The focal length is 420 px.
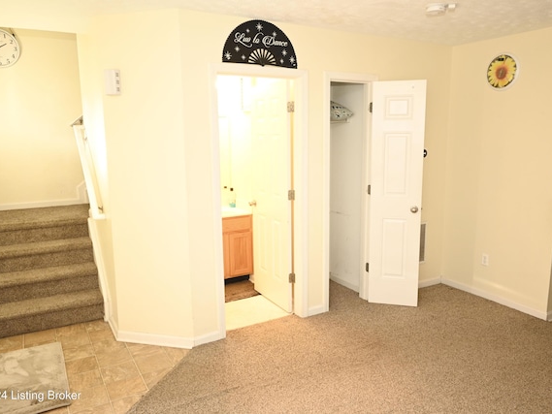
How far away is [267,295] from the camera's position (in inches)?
169

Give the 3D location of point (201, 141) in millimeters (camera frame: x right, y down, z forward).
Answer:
(-561, -496, 3169)

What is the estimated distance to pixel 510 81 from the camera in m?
3.84

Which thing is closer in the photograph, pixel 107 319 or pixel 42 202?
pixel 107 319

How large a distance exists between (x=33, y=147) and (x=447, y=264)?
4943 mm

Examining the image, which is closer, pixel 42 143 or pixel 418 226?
pixel 418 226

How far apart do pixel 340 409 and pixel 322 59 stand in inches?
107

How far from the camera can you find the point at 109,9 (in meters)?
2.91

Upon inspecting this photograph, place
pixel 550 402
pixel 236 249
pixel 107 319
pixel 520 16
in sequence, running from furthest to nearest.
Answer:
pixel 236 249 → pixel 107 319 → pixel 520 16 → pixel 550 402

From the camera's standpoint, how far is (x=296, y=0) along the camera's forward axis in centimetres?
276

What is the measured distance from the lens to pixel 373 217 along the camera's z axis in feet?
13.3

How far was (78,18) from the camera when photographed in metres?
3.13

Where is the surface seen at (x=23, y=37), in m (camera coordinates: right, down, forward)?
(-2.84, -1.91, 4.78)

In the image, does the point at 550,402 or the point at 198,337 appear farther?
the point at 198,337

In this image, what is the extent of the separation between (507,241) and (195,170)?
119 inches

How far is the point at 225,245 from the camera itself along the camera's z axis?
15.2 ft

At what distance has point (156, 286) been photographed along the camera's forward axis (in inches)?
131

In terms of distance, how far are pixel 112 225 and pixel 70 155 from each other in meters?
2.35

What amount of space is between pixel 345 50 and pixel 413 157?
44.9 inches

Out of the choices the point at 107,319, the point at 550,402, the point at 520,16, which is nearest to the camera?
the point at 550,402

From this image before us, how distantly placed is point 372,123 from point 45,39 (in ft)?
12.7

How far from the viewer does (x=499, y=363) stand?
301 centimetres

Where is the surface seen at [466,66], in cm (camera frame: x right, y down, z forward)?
(192, -142, 422)
